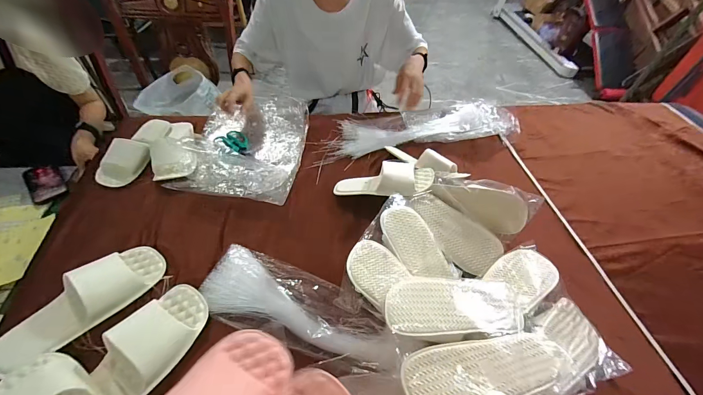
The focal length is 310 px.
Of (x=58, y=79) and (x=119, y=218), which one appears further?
(x=58, y=79)

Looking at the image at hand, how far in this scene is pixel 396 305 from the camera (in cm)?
51.6

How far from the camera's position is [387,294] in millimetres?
530

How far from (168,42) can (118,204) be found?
2.604 ft

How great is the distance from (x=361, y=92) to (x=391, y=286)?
808mm

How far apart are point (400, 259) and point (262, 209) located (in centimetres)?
34.1

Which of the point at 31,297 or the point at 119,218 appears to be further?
the point at 119,218

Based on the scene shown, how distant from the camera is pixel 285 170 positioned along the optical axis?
76.6 centimetres

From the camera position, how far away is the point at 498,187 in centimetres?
66.9

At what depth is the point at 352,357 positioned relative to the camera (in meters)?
0.515

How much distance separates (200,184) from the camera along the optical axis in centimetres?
73.9

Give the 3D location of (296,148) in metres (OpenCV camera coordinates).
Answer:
(-0.152, -0.135, 0.844)

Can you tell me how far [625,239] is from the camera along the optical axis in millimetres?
730

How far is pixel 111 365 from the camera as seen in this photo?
482 mm

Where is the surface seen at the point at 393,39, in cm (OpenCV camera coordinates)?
(14.2, -53.6, 104.1)

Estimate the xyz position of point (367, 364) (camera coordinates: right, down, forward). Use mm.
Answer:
(27, 278, 511)

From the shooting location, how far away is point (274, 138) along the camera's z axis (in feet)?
2.861

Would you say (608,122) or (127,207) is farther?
(608,122)

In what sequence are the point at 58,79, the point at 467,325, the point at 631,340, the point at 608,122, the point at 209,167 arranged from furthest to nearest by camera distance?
the point at 608,122 → the point at 58,79 → the point at 209,167 → the point at 631,340 → the point at 467,325

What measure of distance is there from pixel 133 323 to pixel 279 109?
2.148 ft

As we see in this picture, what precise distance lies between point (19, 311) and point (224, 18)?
1103 mm

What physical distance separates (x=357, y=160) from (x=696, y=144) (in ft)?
3.553

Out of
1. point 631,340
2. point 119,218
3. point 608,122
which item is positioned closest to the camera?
point 631,340
